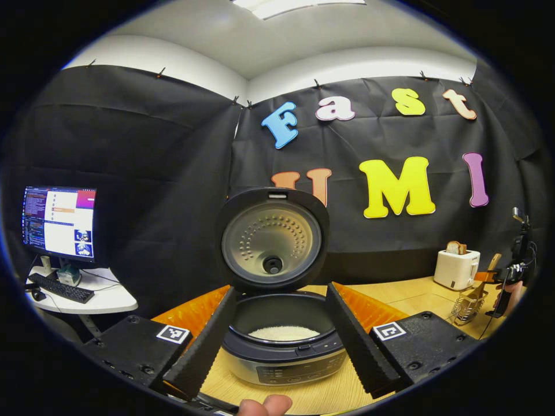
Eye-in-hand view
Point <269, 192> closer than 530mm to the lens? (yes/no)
Yes
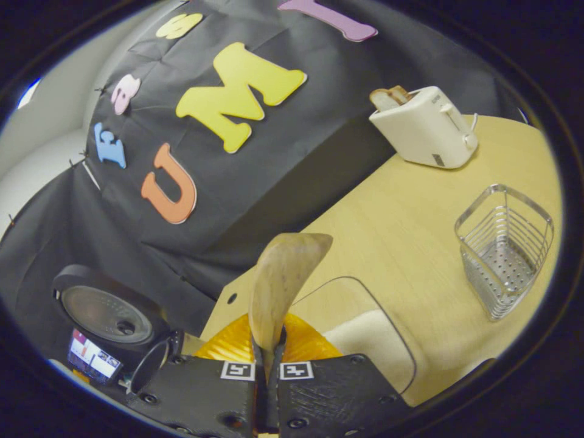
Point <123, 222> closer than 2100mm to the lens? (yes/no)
Yes
